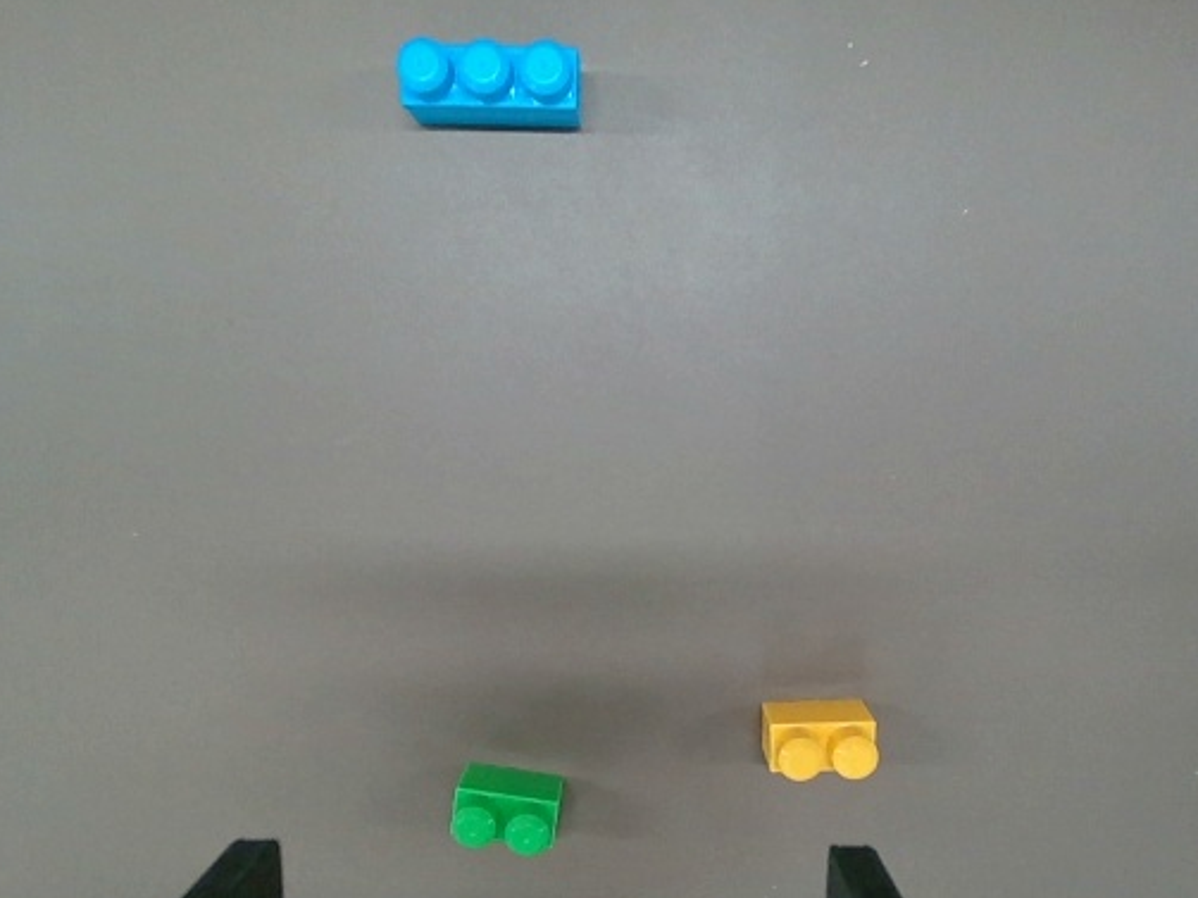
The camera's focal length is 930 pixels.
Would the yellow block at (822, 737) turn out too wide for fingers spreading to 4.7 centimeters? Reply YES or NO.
YES

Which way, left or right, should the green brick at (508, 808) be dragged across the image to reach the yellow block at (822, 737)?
Right

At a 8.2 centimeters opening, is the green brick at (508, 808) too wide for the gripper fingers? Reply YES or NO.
NO

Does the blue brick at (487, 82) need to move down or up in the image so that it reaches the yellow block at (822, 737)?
Down

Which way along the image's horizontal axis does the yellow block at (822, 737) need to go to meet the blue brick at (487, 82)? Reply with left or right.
Left

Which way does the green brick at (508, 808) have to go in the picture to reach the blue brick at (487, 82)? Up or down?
Up

